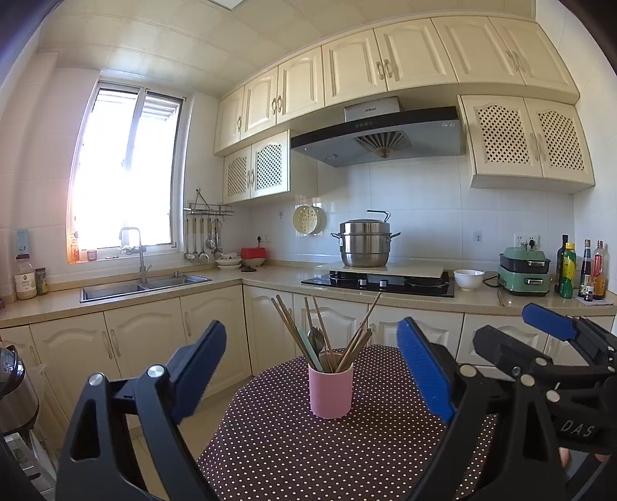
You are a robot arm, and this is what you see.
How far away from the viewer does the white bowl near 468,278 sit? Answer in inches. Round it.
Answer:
34 in
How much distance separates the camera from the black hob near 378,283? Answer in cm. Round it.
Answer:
112 cm
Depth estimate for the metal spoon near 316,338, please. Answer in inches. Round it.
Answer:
17 in
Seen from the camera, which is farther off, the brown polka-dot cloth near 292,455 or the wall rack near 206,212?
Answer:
the wall rack
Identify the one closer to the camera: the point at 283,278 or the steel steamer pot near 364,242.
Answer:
the steel steamer pot near 364,242
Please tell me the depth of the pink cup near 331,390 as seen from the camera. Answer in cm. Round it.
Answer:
36 cm
